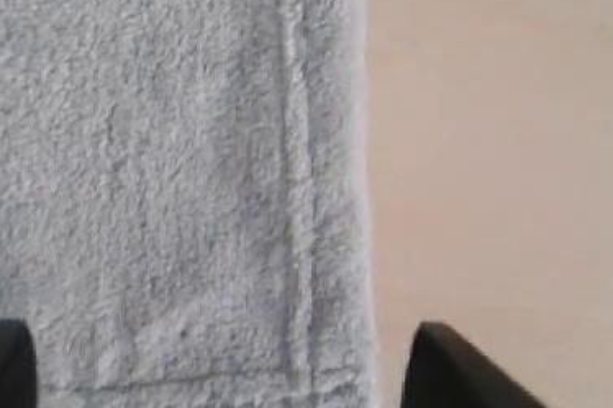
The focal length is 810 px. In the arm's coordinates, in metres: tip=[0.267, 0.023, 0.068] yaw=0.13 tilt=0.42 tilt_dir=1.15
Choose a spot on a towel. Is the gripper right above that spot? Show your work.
Towel: pixel (33, 54)
Going straight down, the gripper lands at: (151, 294)
Gap right in the picture ~ -0.028 m
Gap up in the picture ~ 0.055 m
Picture right, in the arm's axes = (cos(yaw), sin(yaw)) = (cos(0.13), sin(0.13)) = (0.992, 0.130)
Picture up, in the arm's axes = (-sin(yaw), cos(yaw)) = (-0.130, 0.992)
Move = gap right * picture right + gap up * picture up = -0.028 * (0.992, 0.130) + 0.055 * (-0.130, 0.992) = (-0.035, 0.051) m
New position = tip + move = (0.267, 0.023) + (-0.035, 0.051) = (0.232, 0.074) m
Distance to move = sqrt((-0.035)**2 + 0.051**2) = 0.062 m
Lined up (within 0.02 m)? 0.062 >= 0.02, so no
